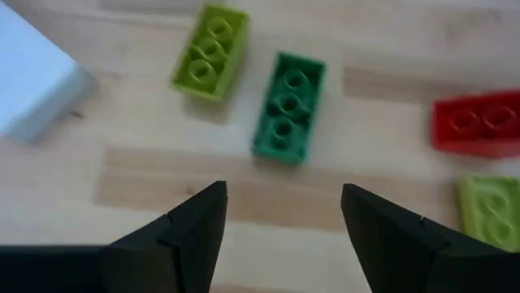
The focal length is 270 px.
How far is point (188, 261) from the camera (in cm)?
6.7
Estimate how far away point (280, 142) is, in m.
0.151
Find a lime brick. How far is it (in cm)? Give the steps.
Location: (210, 54)
Edge pixels: (188, 41), (239, 62)
Size in the image = √((239 - 188)² + (62 - 41)²) = 55 px
True size ≈ 3.4 cm
Depth = focal length · true size / size in the image = 270 · 3.4 / 55 = 16.7 cm
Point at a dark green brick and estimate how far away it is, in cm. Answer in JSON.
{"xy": [289, 106], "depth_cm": 16.0}
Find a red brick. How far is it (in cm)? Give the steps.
Location: (480, 122)
Edge pixels: (475, 95), (475, 155)
Size in the image = 155 - 95 = 60 px
True size ≈ 3.8 cm
Depth = focal length · true size / size in the image = 270 · 3.8 / 60 = 17.1 cm
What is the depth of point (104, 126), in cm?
17.4
